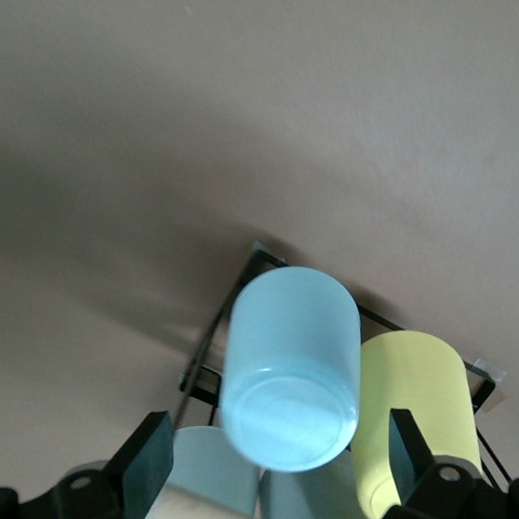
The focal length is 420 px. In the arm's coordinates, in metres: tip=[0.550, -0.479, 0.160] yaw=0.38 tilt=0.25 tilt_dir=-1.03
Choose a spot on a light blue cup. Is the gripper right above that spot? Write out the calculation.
Light blue cup: pixel (291, 373)
Going straight down, the gripper lands at: (282, 409)
Gap right in the picture ≈ 0.004 m
Gap up in the picture ≈ 0.017 m
Picture right, in the arm's axes = (cos(yaw), sin(yaw)) = (cos(0.38), sin(0.38)) = (0.929, 0.371)
Picture up, in the arm's axes = (-sin(yaw), cos(yaw)) = (-0.371, 0.929)
Move = gap right × picture right + gap up × picture up = 0.004 × (0.929, 0.371) + 0.017 × (-0.371, 0.929) = (-0.003, 0.017) m
Target = tip + move = (0.550, -0.479) + (-0.003, 0.017) = (0.547, -0.462) m
Length of the move = √((-0.003)² + 0.017²) = 0.017 m
Lined up (within 0.02 m)? 0.017 < 0.02, so yes
